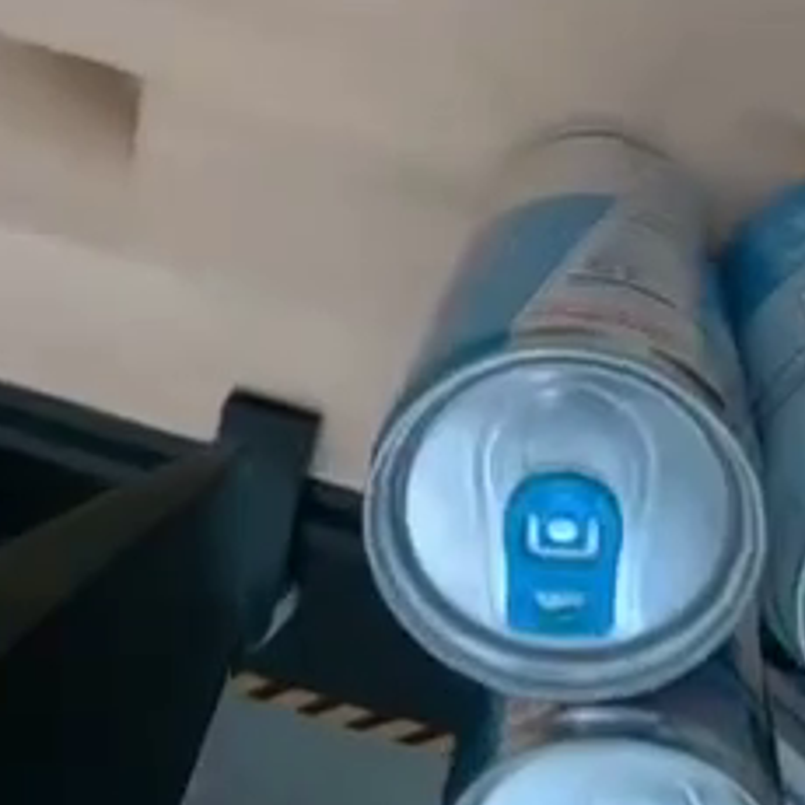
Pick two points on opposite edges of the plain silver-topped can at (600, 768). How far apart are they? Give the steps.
True size ≈ 4.7 cm
Opposite edges: (453, 768), (775, 768)
Apparent size = 775 - 453 = 322 px
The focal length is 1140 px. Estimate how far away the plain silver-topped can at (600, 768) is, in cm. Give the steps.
Distance = focal length * true size / apparent size = 1140 * 4.7 / 322 = 16.6 cm
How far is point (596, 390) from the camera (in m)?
0.15
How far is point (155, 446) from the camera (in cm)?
30.3
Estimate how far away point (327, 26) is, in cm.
25.9
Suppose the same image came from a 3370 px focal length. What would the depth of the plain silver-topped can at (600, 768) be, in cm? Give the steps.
Distance = focal length * true size / apparent size = 3370 * 4.7 / 322 = 49.2 cm
